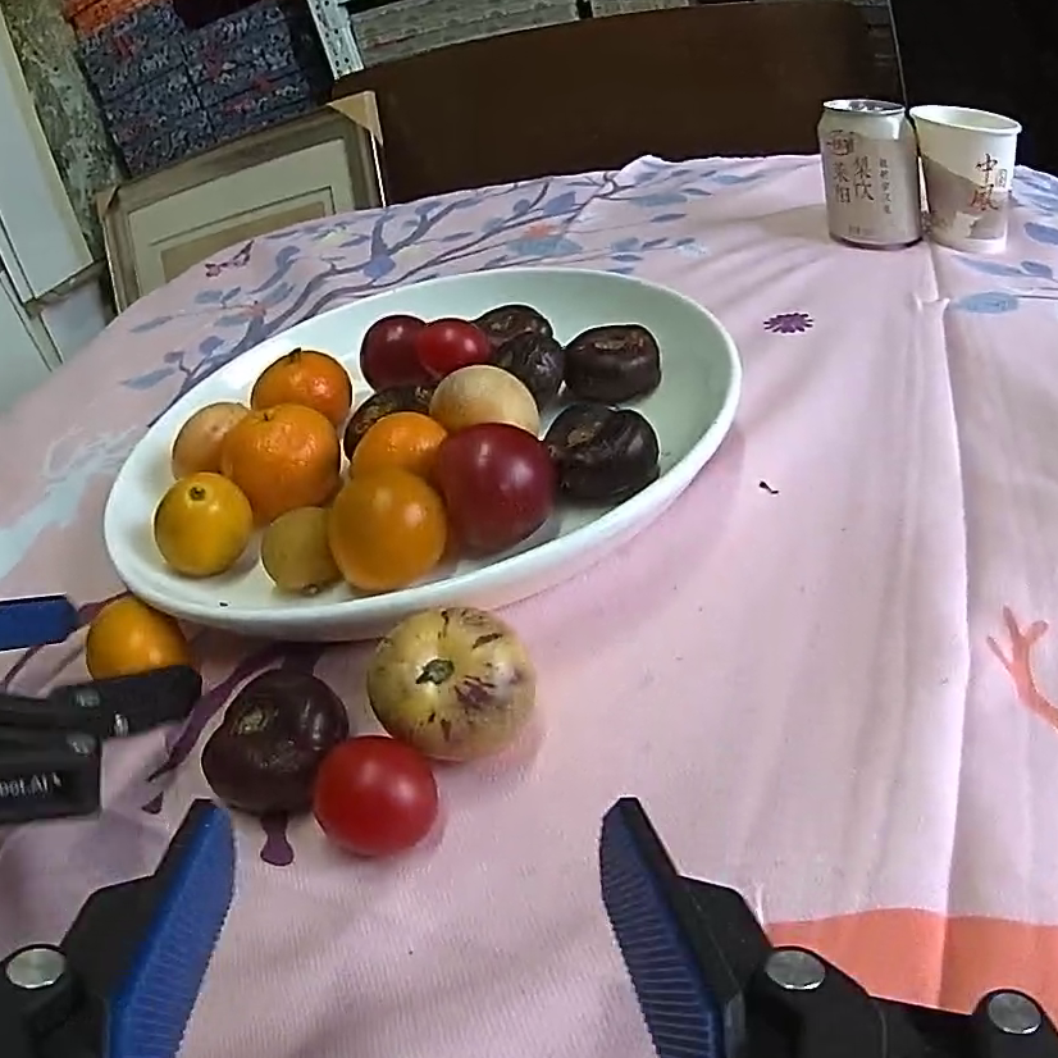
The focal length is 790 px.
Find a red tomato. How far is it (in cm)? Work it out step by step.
Pixel: (375, 785)
Opposite edges: (314, 796), (437, 796)
Size in pixels = 437 - 314 = 123 px
True size: about 2.9 cm
Distance = focal length * true size / size in pixels = 790 * 2.9 / 123 = 18.6 cm
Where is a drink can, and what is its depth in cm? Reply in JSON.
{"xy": [866, 138], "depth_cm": 34.4}
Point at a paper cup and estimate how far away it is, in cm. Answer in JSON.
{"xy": [966, 150], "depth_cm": 31.0}
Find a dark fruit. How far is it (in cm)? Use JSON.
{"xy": [610, 364], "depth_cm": 29.3}
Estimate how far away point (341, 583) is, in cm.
26.6
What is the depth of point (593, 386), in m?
0.297
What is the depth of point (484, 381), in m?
0.267
